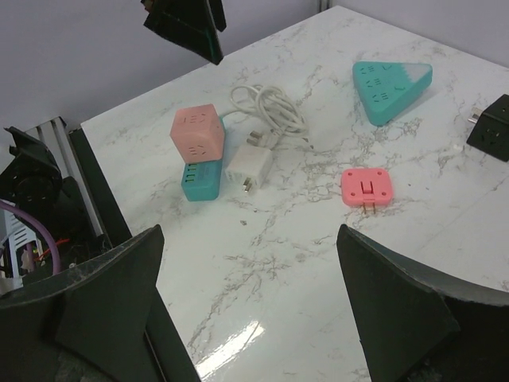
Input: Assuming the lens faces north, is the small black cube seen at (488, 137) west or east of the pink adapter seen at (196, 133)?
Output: east
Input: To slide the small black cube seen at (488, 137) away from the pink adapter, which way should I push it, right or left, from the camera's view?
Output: right
